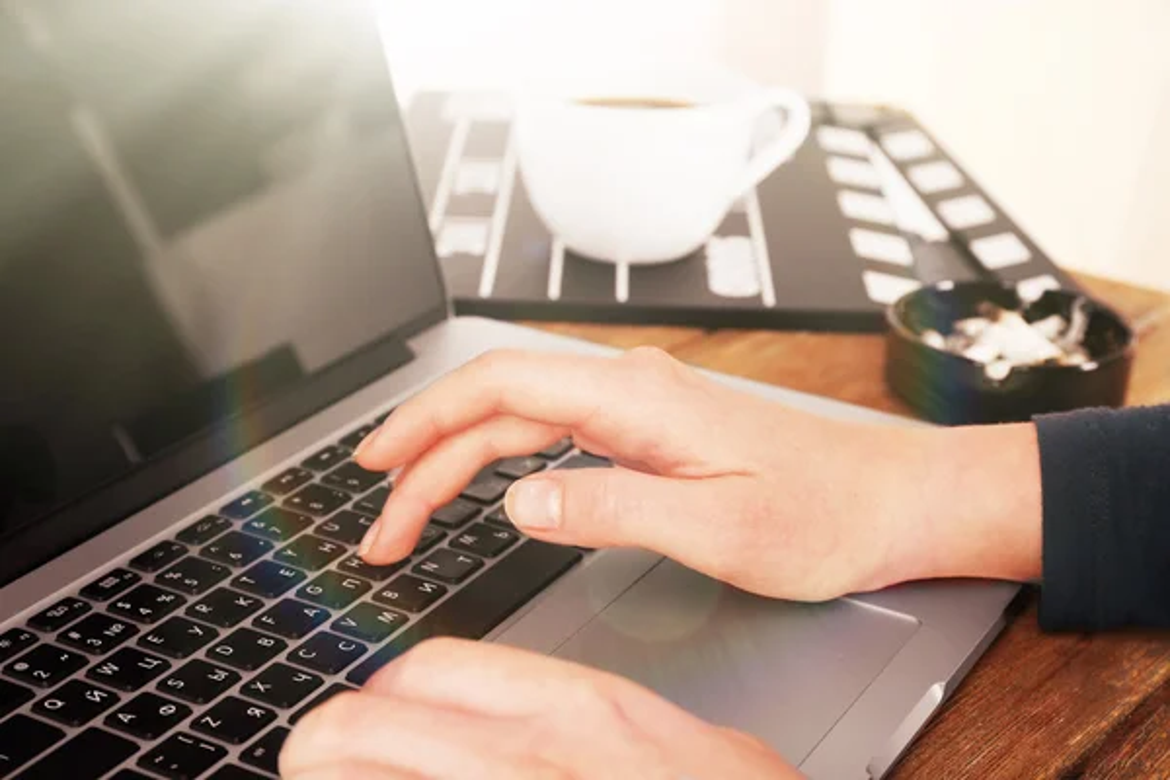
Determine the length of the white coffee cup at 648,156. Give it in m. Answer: 0.108 meters.
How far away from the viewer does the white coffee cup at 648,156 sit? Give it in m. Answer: 0.626 meters.
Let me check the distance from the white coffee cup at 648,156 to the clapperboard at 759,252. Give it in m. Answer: 0.075 meters.
